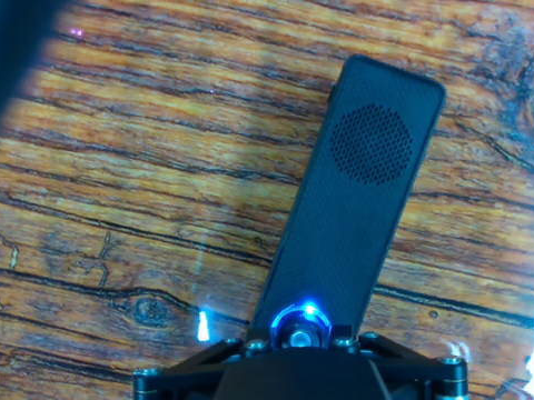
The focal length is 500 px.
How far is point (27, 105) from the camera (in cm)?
31.8
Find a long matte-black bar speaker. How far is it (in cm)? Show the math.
Position in the image: (386, 100)
Opposite edges: (314, 304), (397, 69)
Apparent span = √((397 - 314)² + (304 - 69)²) = 249 px
Real span ≈ 14.0 cm
Distance = focal length · real span / apparent span = 500 · 14.0 / 249 = 28.1 cm
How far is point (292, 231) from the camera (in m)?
0.28
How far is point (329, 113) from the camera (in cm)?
27.9
